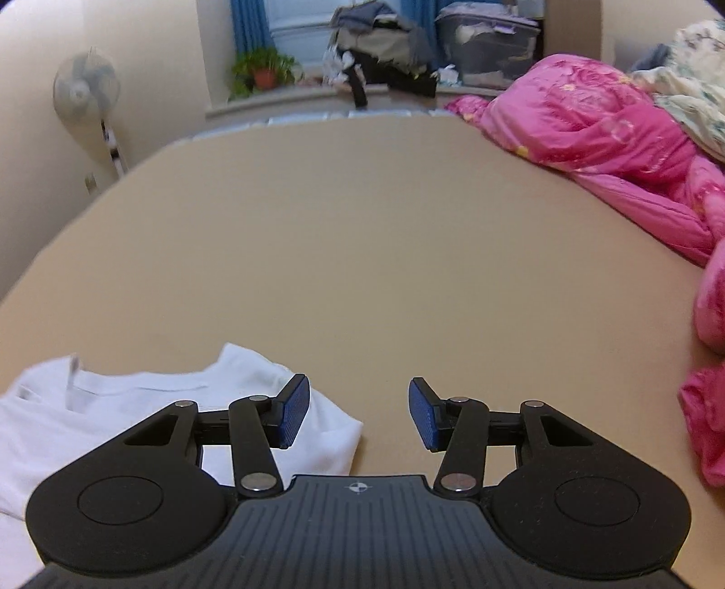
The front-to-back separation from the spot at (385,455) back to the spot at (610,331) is 3.1 in.
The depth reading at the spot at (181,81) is 55.1 in.
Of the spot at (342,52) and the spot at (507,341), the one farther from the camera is the spot at (342,52).
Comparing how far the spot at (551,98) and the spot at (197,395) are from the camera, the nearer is the spot at (197,395).
